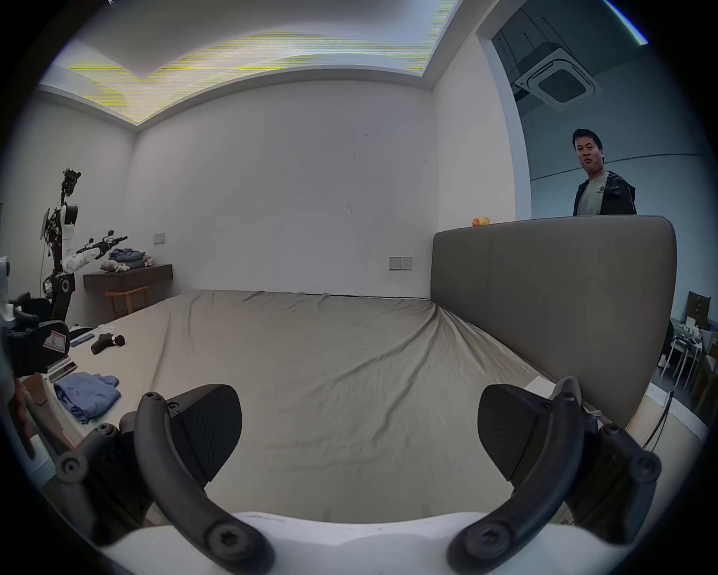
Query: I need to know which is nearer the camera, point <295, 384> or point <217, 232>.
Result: Point <295, 384>.
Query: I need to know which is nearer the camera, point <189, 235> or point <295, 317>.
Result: Point <295, 317>.
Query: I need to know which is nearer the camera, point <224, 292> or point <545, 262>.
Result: Point <545, 262>.
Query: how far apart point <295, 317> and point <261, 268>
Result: 0.69 metres.
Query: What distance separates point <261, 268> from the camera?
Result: 1.50 metres.
